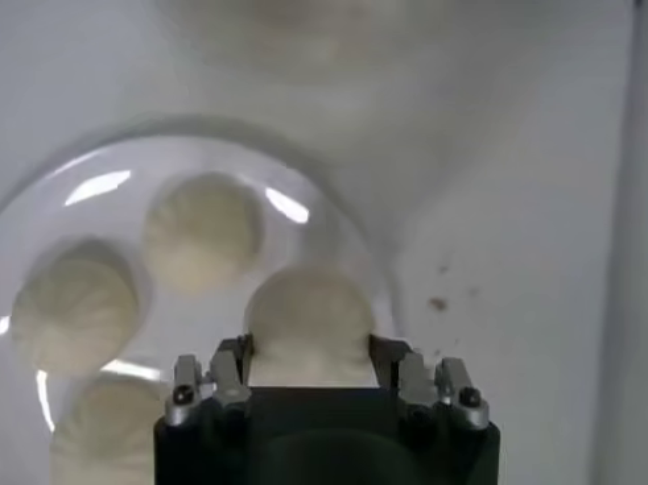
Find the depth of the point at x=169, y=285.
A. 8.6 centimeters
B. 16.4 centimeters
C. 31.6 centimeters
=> C
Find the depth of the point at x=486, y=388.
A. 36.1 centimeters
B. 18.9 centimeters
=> A
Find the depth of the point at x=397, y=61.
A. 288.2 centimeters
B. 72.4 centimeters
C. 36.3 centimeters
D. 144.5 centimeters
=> C
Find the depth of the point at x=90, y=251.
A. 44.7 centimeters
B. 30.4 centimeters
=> B
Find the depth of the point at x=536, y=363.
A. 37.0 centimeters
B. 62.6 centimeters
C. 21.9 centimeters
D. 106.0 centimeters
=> A
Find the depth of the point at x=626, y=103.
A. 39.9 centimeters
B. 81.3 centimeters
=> A
